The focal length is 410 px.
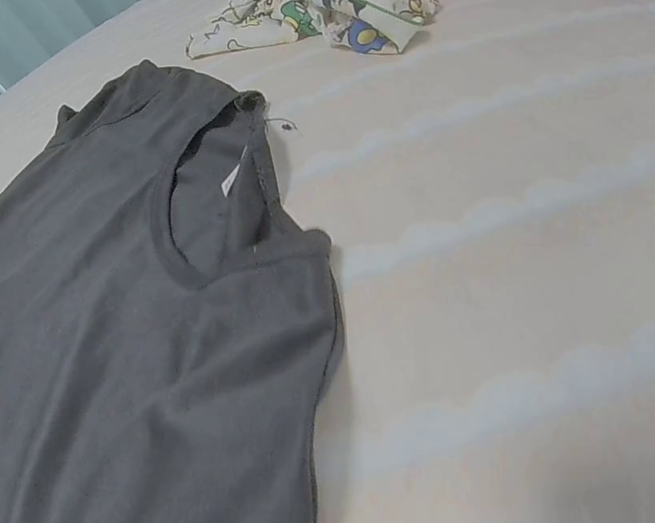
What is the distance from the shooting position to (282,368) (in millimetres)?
148

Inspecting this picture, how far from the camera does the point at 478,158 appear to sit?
0.21 m

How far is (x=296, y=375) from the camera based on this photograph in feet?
0.48

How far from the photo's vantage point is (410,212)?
0.20 meters

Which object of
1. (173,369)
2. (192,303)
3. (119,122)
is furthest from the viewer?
(119,122)

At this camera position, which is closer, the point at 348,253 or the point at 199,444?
the point at 199,444

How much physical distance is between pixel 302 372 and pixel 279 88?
0.24 metres

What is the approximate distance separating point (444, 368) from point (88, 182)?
29.6 centimetres

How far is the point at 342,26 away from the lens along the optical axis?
0.31 m

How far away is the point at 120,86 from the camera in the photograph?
0.42 m

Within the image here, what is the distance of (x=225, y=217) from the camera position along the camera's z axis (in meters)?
0.22

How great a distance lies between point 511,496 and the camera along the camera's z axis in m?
0.11

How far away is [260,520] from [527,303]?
0.12 m

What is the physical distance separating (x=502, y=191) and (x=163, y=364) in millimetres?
166

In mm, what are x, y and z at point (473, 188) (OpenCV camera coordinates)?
(66, -33, 195)

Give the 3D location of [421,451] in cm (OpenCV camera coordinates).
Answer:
(3.1, 5.6, 12.3)

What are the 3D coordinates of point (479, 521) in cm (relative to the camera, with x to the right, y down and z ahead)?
(4.7, 6.9, 10.5)

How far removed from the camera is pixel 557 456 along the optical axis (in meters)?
0.11

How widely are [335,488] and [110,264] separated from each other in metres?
0.18

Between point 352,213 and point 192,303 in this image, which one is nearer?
point 192,303

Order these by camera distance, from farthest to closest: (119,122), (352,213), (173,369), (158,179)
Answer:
(119,122) > (158,179) > (352,213) > (173,369)
